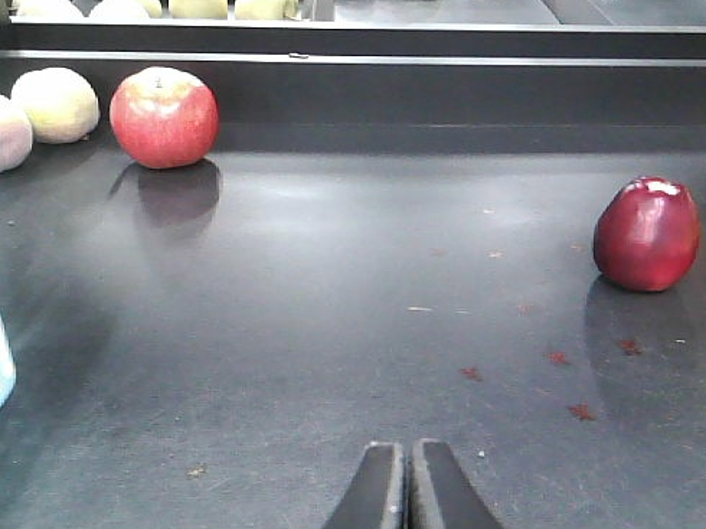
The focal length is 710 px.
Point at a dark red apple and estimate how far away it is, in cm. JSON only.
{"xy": [649, 231], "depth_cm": 52.5}
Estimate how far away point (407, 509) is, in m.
0.103
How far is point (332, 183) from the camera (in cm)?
71.3
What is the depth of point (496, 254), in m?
0.612
